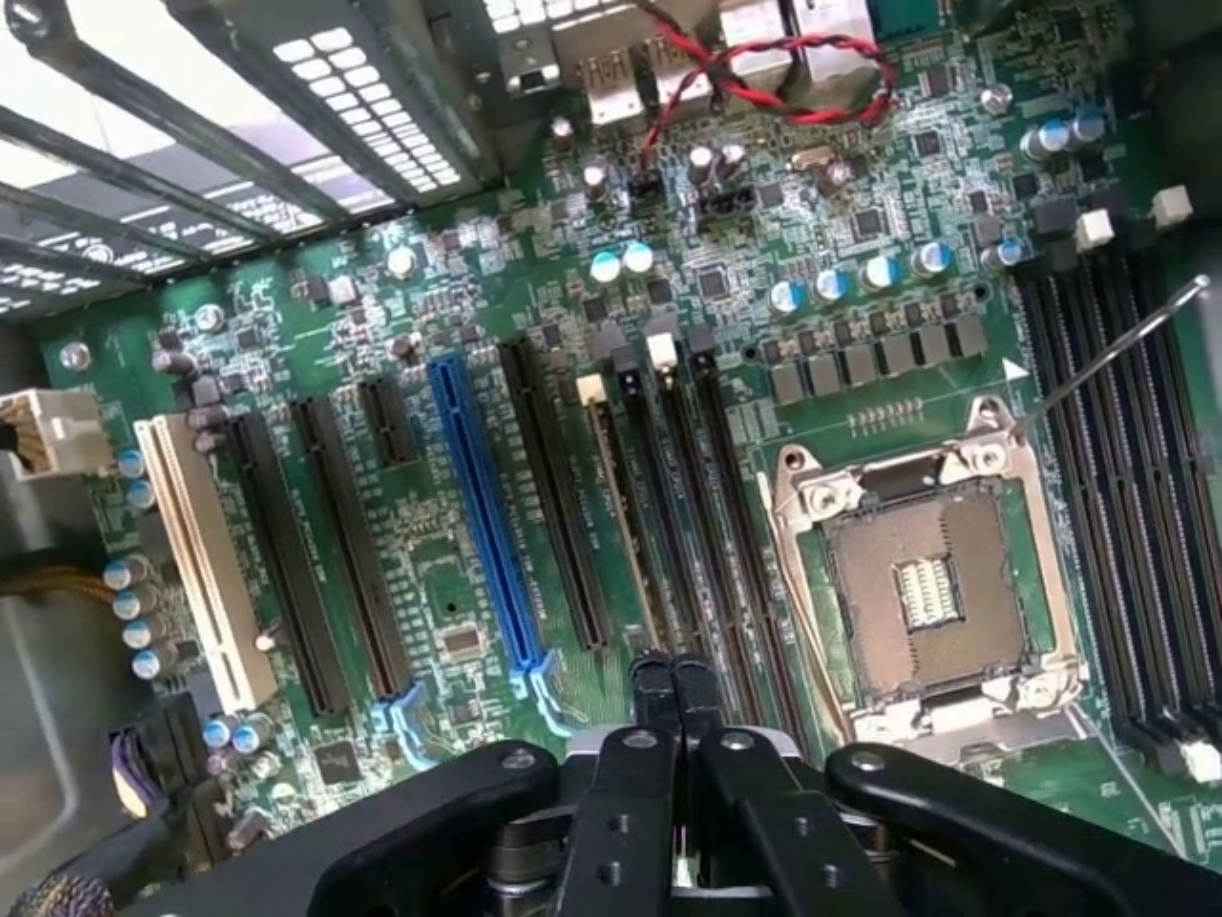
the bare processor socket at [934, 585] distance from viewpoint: 21.5 centimetres
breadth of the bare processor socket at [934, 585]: 7.8 centimetres
